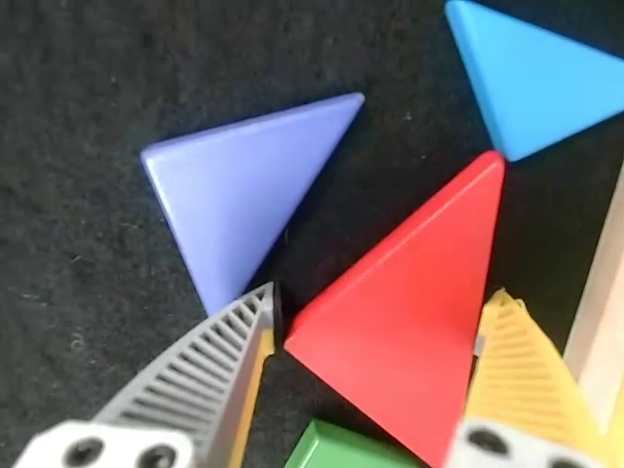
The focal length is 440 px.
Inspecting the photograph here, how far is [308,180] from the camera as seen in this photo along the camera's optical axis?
9.5 cm

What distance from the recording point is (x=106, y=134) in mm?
99

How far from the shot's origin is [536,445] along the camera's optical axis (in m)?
0.069

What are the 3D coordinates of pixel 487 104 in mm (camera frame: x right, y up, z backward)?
(38, 25, -91)

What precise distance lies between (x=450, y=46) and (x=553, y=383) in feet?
0.228

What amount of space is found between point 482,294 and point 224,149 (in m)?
0.068

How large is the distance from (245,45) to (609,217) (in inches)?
3.63

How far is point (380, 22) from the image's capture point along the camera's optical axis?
9.0 centimetres

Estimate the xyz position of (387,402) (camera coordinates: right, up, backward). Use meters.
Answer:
(0.023, -0.045, -0.117)

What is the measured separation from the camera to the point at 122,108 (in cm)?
9.7

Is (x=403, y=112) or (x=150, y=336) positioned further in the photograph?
(x=150, y=336)

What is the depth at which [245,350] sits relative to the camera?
9.6 cm

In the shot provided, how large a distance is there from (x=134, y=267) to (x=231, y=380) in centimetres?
4.2

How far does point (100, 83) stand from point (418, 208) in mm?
76

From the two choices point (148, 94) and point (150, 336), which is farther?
point (150, 336)

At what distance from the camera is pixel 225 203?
9.7cm

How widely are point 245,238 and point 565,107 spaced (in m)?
0.071

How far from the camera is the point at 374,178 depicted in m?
0.102

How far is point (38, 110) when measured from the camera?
98 mm

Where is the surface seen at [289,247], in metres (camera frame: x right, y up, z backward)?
(-0.003, -0.005, -0.110)
